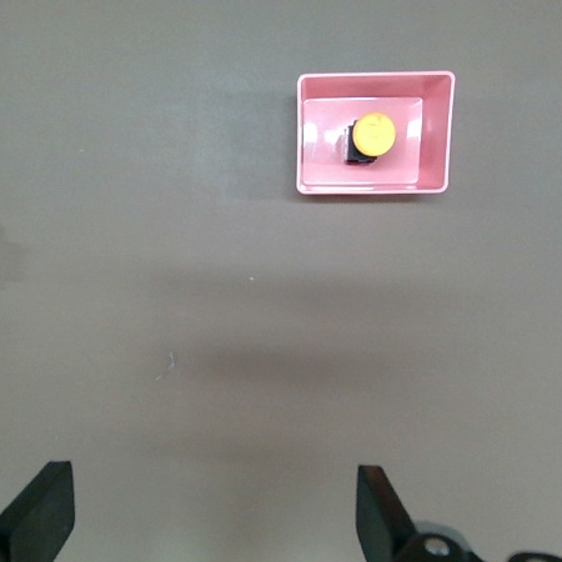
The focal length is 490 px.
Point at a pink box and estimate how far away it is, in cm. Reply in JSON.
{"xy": [332, 99], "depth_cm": 50.6}
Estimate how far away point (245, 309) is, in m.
0.567
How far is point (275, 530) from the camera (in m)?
0.629
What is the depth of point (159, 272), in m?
0.562
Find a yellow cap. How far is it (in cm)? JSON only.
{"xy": [375, 130], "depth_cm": 44.1}
